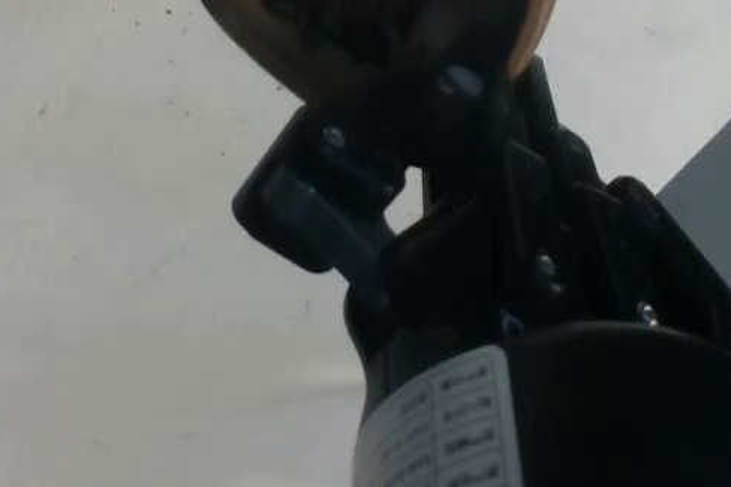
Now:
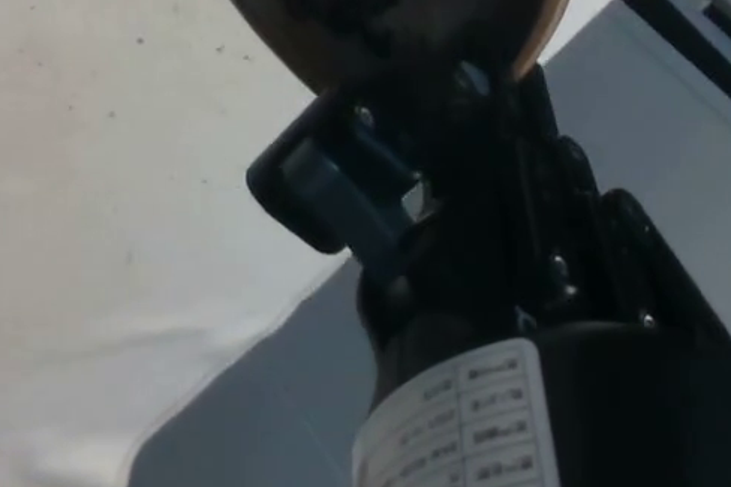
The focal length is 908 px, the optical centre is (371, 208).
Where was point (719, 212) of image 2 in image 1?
out of view
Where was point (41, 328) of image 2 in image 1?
[232, 371]
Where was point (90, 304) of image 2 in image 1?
[278, 349]
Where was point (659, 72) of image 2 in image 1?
out of view
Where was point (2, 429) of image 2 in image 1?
[210, 470]
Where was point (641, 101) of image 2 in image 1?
out of view
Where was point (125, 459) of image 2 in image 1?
out of view
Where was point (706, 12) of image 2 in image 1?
out of view
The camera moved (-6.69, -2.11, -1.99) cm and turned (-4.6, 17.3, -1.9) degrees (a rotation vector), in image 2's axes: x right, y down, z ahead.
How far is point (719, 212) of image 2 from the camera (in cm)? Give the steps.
Same point in image 1: out of view, so can't triangulate
Depth by eye ≈ 124.3 cm
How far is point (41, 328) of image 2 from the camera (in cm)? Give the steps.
Same point in image 1: (232, 371)
Lens distortion: small
Corrected for the turn = (232, 371) rotated by (4.6, -17.3, 1.9) degrees = (-73, 299)
Disparity in x = -73 − 41 = -114 px
Pixels from centre = -73 − 371 = -444 px
Depth = (focal length × move right − pixels from centre × move ahead) ÷ disparity = (908 × (-6.69) − (-444) × (-1.99)) ÷ (-114) = (-6074.52 − 883.56) ÷ (-114) = -6958.08 ÷ (-114) = 61.0 cm
